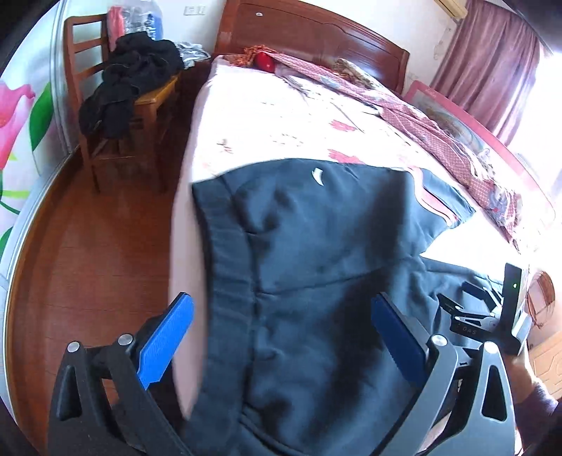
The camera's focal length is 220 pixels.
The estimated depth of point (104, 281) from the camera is 559 millimetres.
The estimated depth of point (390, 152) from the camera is 570 millimetres.
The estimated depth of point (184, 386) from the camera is 128 millimetres.
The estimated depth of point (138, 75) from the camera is 455 millimetres.
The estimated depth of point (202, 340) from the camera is 154 millimetres.
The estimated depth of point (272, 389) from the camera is 126 millimetres.
